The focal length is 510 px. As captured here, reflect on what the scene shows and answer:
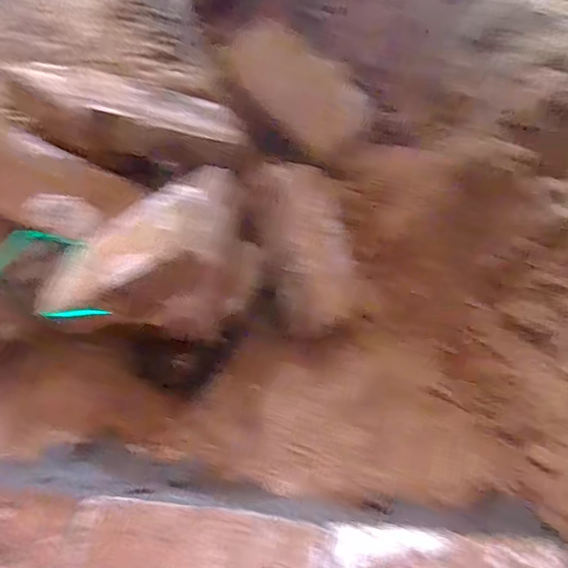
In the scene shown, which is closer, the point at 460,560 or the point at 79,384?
the point at 460,560

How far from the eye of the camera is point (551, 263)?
0.780 metres

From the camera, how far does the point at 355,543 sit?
1.660 ft

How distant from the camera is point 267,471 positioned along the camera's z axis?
0.660 meters

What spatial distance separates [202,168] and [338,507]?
0.511 m

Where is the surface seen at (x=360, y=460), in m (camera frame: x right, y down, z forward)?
(0.099, 0.228, 0.659)

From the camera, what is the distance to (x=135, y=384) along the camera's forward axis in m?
0.719

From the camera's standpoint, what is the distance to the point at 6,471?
2.167 ft

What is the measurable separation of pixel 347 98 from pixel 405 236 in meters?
0.238

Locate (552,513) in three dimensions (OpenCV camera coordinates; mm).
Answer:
(327, 279, 621)

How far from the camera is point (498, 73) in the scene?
2.807ft

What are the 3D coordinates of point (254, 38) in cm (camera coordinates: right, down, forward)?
(-4.8, -39.8, 82.8)

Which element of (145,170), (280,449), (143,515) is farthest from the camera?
(145,170)

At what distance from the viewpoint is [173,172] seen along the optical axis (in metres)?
0.769

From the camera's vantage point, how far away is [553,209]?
77.9cm

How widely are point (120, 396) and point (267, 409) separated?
20.8cm

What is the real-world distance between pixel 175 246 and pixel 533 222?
543 millimetres

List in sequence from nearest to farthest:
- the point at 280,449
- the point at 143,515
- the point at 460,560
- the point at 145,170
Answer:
the point at 460,560
the point at 143,515
the point at 280,449
the point at 145,170

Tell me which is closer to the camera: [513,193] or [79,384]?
[79,384]

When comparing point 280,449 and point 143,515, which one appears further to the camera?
point 280,449

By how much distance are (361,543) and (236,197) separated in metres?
0.462

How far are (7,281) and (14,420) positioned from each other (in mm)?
192

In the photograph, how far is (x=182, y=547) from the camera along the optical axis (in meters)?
0.533
